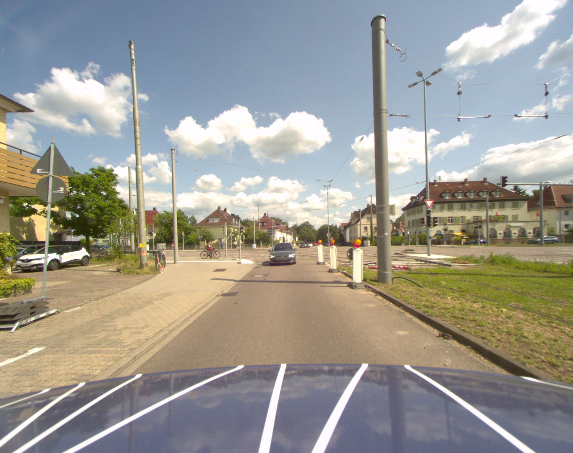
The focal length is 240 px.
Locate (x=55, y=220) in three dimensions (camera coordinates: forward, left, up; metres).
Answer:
(19.15, 18.53, 0.46)

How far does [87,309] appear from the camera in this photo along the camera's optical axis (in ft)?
20.0

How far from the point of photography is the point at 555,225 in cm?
5645

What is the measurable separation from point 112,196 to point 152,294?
716 inches

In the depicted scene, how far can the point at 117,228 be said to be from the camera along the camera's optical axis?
19.8 meters

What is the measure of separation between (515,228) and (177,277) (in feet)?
223

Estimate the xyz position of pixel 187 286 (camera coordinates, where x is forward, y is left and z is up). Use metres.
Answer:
(9.32, 3.94, -2.39)

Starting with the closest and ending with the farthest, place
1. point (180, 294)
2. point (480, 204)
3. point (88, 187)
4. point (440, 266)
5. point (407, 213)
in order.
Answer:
point (180, 294), point (440, 266), point (88, 187), point (480, 204), point (407, 213)

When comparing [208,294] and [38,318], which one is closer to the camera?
[38,318]

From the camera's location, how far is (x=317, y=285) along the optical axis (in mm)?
8677

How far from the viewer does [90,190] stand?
1940 centimetres

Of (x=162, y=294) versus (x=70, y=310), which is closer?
(x=70, y=310)

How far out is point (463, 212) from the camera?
2269 inches

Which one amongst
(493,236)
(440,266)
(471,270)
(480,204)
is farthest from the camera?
(480,204)

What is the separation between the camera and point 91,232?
75.0 feet

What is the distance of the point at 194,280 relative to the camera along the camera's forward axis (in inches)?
419

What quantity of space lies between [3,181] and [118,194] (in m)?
18.0

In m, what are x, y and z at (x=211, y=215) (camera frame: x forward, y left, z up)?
(66.09, 20.63, 2.92)

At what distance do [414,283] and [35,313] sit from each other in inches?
418

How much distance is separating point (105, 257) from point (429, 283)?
24.4m

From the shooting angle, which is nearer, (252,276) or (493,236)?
(252,276)

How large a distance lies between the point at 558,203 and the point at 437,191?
2580 centimetres

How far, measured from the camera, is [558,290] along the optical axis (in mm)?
7086
